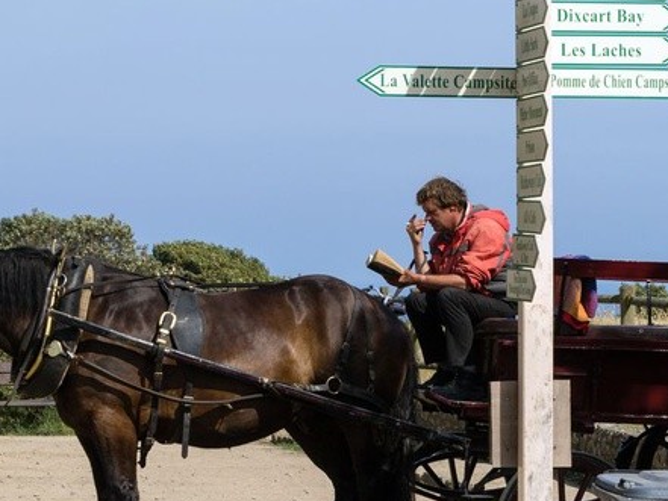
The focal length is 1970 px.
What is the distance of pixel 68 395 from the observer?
1145 cm

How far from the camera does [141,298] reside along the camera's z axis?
1168cm

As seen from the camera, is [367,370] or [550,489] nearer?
[550,489]

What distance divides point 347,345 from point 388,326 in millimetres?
295

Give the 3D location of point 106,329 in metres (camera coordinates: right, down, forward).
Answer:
(-1.30, 0.45, 11.35)

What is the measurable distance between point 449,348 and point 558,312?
0.88 metres

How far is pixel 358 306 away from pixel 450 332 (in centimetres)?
79

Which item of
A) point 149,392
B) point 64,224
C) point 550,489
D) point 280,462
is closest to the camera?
point 550,489

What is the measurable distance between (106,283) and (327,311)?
1.32m

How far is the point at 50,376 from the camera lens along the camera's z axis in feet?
37.1

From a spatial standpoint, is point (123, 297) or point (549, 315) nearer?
point (549, 315)

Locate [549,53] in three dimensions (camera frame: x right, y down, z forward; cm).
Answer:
(84, -77, 766)

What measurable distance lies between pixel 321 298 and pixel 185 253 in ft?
122

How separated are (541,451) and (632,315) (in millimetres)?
16001

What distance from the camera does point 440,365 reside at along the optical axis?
1152 centimetres

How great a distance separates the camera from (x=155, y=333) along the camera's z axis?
11495mm

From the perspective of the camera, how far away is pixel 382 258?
11.5 meters

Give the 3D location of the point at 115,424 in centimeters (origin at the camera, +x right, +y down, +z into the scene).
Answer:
(-125, 100, 1139)

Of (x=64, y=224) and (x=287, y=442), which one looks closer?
(x=287, y=442)

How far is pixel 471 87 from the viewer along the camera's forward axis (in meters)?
7.91

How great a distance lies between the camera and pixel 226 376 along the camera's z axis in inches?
451

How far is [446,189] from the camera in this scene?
452 inches

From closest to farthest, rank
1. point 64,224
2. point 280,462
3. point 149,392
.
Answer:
point 149,392 → point 280,462 → point 64,224
